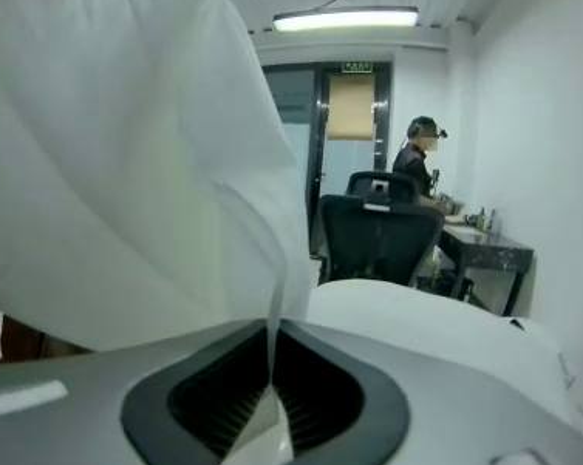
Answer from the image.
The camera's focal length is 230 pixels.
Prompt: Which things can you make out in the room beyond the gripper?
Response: Office chairs, a person, a table, a door, a ceiling light and an exit-style sign

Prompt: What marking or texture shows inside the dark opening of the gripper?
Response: Rows of thin ridges

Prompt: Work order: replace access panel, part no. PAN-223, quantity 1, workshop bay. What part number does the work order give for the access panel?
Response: PAN-223

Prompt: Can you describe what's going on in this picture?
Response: A gripper seen up close at the bottom of the view has a thin white sheet of material at its jaws, and the sheet fills much of the left side. Behind it is a white-walled room where a person in dark clothes and headgear stands at a dark table. Black office chairs and a dark-framed door are also in the background.

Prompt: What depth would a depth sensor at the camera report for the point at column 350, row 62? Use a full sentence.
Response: The z-distance from the camera to the point at column 350, row 62 is 2.30 meters.

